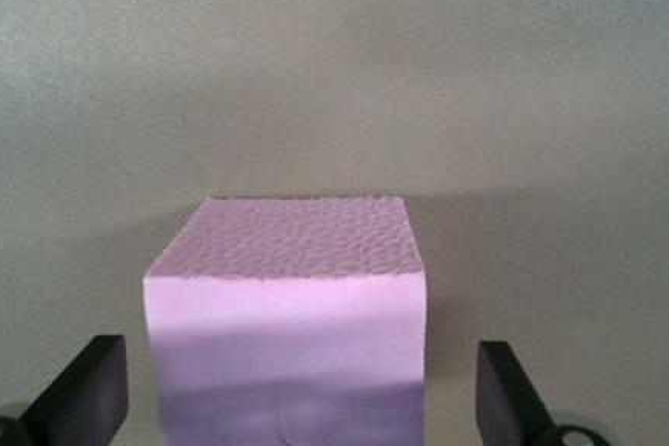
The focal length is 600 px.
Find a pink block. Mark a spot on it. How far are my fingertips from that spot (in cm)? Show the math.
Where the fingertips would meet: pixel (302, 370), depth ~ 16.4 cm
Pink block: pixel (285, 306), depth ~ 12.2 cm
Forward = object depth - fingertip depth = 12.2 - 16.4 = -4.2 cm
Right of the fingertips ~ -0.1 cm
Down from the fingertips ~ -2.9 cm
Total distance = sqrt(forward**2 + right**2 + down**2) = sqrt((-4.2)**2 + (-0.1)**2 + (-2.9)**2) = 5.1 cm
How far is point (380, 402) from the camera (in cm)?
12.6
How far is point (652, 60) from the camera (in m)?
0.17
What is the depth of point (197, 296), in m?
0.12
